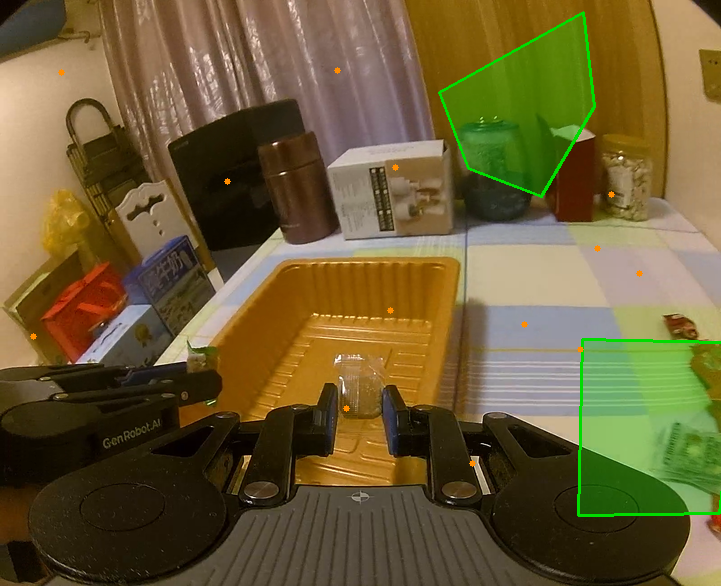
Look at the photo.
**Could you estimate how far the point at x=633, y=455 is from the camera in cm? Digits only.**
17.1

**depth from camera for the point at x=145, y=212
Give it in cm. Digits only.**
114.8

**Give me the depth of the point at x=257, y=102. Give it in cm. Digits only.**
131.2

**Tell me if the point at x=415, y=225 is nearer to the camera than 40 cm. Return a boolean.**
False

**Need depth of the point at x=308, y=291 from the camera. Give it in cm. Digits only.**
40.0

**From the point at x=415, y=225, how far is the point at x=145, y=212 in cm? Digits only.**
119.3

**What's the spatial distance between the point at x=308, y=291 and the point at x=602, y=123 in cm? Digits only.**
61.4

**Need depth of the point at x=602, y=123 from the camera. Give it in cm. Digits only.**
43.1

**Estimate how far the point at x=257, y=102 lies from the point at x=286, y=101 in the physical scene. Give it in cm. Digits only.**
66.6

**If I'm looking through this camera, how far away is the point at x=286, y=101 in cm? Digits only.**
83.0

